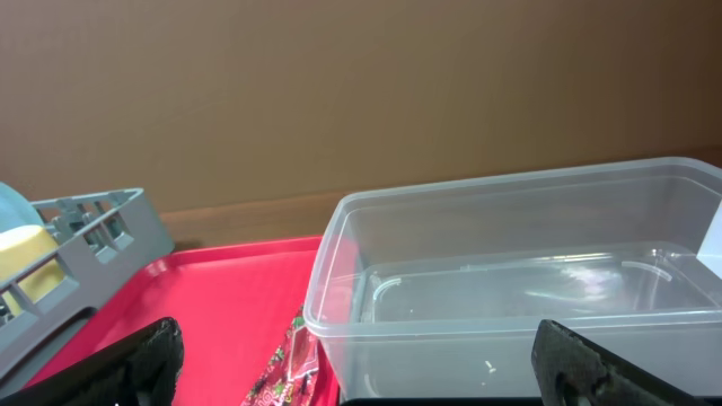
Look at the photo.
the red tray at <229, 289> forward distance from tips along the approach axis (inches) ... 10.8
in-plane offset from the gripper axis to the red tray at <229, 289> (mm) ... left 153, down 201
